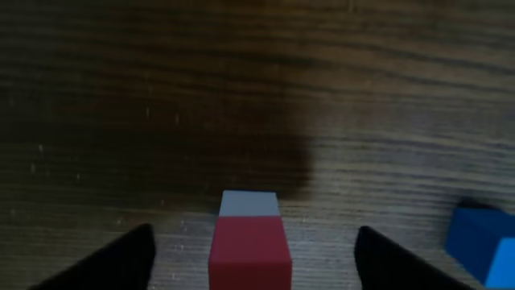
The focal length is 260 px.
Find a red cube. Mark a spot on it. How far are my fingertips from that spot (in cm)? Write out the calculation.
Where the fingertips would meet: at (252, 242), depth ≈ 9.6 cm
Red cube: at (250, 254), depth ≈ 8.1 cm
Forward = object depth - fingertip depth = 8.1 - 9.6 = -1.5 cm
Right of the fingertips ≈ -0.1 cm
Down from the fingertips ≈ -0.2 cm
Total distance = √(forward² + right² + down²) = √((-1.5)² + (-0.1)² + (-0.2)²) = 1.5 cm
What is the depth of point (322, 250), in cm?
13.9
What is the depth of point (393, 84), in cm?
11.7
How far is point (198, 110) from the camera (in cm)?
11.8
